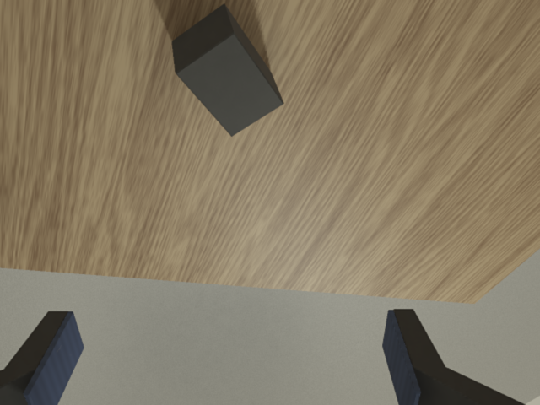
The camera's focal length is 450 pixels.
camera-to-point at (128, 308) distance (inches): 79
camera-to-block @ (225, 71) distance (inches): 10
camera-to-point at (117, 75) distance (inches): 11
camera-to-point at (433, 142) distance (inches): 15
